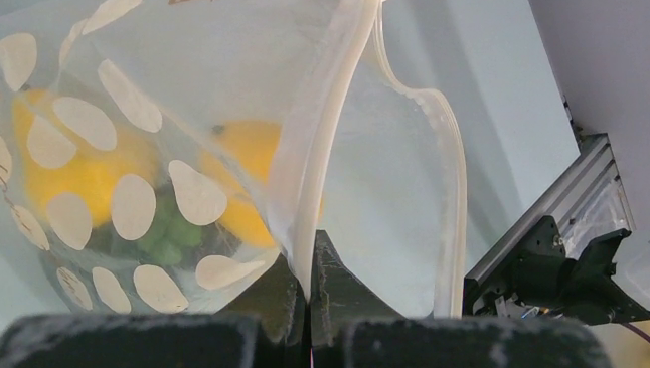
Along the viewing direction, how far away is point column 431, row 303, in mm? 467
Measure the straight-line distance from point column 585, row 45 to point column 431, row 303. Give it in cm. 46.4
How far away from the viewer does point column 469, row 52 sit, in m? 0.524
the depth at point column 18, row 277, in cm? 27.0
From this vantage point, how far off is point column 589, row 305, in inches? 17.3
